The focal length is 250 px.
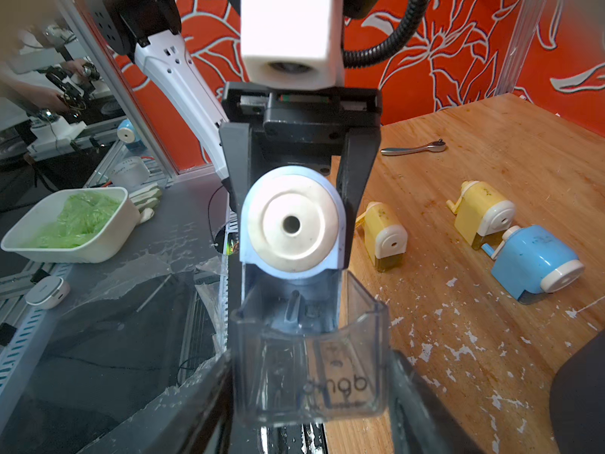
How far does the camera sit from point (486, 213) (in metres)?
0.361

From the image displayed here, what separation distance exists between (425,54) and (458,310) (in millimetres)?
638

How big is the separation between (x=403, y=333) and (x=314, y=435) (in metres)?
0.161

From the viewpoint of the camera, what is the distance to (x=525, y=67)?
0.684 m

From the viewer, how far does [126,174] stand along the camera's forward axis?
73.6 cm

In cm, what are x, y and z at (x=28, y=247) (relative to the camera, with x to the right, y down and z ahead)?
(-53.0, 3.8, 51.5)

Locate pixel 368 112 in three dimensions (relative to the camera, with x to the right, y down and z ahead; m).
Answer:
(0.041, -0.067, 0.155)

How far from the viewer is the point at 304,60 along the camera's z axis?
0.275ft

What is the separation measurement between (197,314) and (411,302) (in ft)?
1.108

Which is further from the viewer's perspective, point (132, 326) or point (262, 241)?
point (132, 326)

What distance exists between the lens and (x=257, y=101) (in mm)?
156

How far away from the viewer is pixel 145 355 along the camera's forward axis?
39.7 cm

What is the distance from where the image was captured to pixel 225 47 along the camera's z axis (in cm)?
57.5

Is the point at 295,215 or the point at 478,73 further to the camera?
the point at 478,73

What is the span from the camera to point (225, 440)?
0.089 meters

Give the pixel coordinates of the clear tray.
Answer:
(303, 369)

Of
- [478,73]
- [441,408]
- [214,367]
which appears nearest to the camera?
[441,408]

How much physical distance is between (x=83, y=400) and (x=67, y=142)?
3.212 ft
